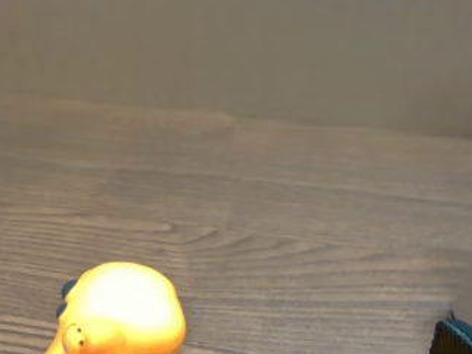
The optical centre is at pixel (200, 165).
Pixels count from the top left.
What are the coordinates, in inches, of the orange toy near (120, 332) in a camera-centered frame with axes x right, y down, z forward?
(-1.5, 3.2, 9.1)
